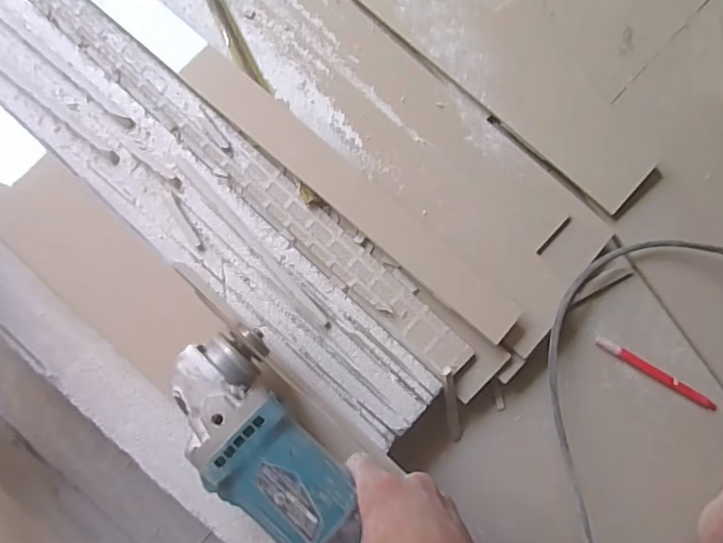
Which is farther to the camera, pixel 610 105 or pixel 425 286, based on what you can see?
pixel 610 105

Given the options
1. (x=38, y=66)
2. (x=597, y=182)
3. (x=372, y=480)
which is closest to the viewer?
(x=372, y=480)

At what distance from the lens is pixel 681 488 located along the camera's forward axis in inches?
19.91

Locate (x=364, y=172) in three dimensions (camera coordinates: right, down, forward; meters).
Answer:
(0.004, -0.085, 0.482)

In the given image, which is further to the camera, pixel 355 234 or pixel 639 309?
pixel 639 309

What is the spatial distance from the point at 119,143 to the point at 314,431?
27.2cm

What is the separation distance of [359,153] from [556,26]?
0.247 metres

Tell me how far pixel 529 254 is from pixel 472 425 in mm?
167

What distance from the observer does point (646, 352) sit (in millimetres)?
523

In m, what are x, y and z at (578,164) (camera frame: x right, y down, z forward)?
(0.205, -0.101, 0.515)

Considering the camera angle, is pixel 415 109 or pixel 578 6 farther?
pixel 578 6

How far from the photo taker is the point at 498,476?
0.505 meters

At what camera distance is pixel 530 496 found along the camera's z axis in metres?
0.501

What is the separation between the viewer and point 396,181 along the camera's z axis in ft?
1.588

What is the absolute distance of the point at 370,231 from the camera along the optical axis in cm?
47.3

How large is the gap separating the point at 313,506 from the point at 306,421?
0.295 ft

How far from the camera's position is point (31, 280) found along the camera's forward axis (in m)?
0.435

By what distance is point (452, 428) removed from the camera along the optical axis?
0.499 meters

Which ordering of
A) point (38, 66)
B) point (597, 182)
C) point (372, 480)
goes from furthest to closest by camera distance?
1. point (597, 182)
2. point (38, 66)
3. point (372, 480)

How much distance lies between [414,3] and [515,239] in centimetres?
24.2

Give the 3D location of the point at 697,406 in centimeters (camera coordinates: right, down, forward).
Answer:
(31.7, 12.7, 50.7)

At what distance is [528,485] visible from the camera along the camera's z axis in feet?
1.647

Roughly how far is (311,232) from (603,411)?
1.056 feet
